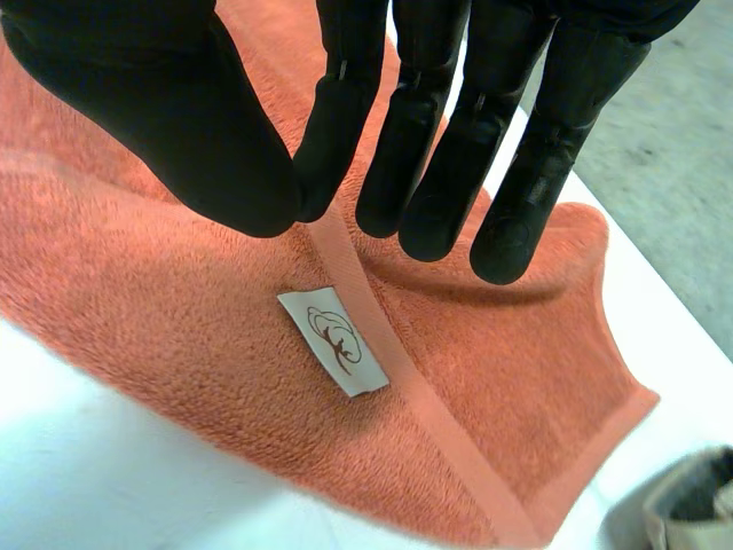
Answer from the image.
Which one is closer up, pixel [138, 462] or pixel [611, 166]?
Answer:
Pixel [138, 462], I think.
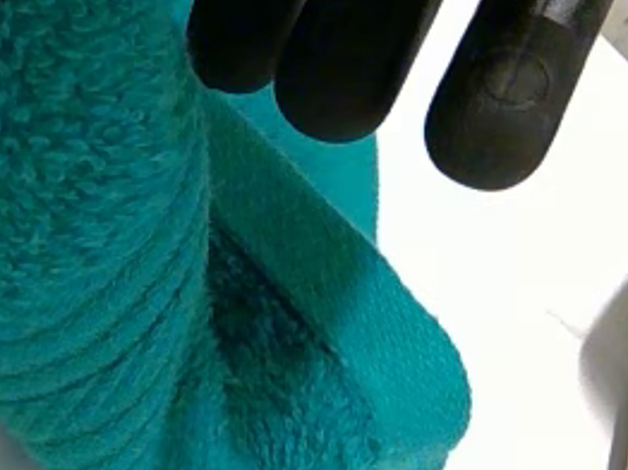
Which one is closer up, pixel [39, 65] or pixel [375, 89]?
Answer:
Pixel [39, 65], I think.
